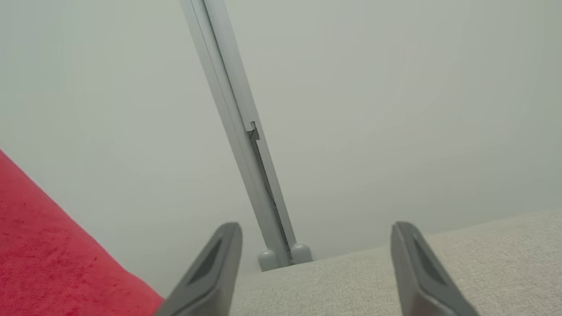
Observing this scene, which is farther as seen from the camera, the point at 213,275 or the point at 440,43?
the point at 440,43

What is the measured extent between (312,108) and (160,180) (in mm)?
322

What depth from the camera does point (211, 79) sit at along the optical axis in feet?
2.239

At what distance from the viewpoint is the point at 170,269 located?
769 mm

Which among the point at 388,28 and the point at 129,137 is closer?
the point at 388,28

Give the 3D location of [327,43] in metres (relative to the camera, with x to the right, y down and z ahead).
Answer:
(0.079, -0.192, 0.646)

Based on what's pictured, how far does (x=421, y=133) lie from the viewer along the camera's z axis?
0.658 m

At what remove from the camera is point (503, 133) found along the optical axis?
64.2 cm

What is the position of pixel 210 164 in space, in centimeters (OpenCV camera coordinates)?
(-13.2, 1.3, 71.3)

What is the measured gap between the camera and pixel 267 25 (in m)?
0.652

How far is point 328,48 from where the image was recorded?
25.50 inches

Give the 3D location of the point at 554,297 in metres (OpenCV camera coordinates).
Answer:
(0.208, 0.105, 0.253)

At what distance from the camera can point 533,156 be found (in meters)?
0.645

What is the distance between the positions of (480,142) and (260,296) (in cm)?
50.3

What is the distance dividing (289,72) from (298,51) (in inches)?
1.49

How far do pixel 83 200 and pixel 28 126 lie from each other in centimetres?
16.6

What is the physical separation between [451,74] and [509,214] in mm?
291

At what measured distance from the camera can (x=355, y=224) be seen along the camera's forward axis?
27.85 inches

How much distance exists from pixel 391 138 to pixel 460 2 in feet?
0.803

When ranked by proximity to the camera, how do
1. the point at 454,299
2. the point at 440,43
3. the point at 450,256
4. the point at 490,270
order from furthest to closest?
the point at 440,43, the point at 450,256, the point at 490,270, the point at 454,299

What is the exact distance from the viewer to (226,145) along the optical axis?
2.311 feet

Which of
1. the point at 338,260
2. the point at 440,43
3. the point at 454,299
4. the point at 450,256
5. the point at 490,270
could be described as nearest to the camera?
the point at 454,299

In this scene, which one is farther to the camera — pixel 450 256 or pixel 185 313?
pixel 450 256
